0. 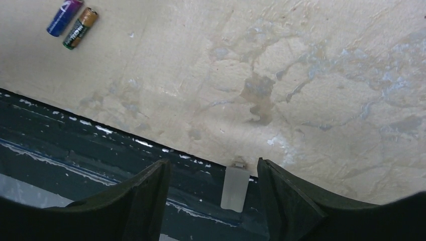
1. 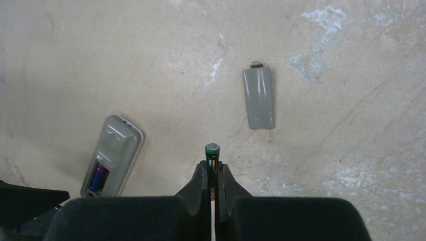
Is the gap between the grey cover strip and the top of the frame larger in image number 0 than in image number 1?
yes

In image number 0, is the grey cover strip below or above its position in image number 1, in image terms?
below

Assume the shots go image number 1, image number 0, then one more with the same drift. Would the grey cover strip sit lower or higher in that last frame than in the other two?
lower

